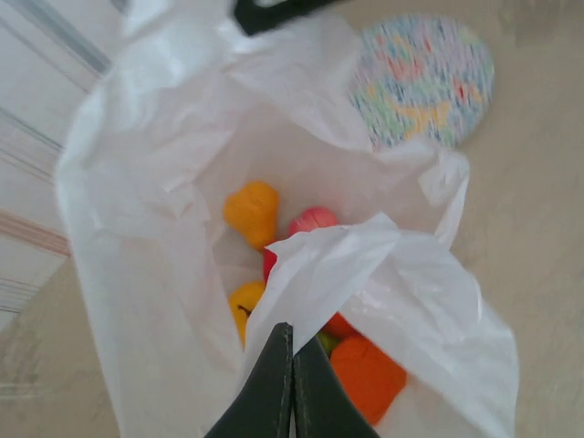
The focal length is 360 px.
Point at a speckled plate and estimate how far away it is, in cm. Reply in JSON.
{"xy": [424, 82], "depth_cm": 45.6}
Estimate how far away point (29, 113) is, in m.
0.466
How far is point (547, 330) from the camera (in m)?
0.308
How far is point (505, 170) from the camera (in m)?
0.376
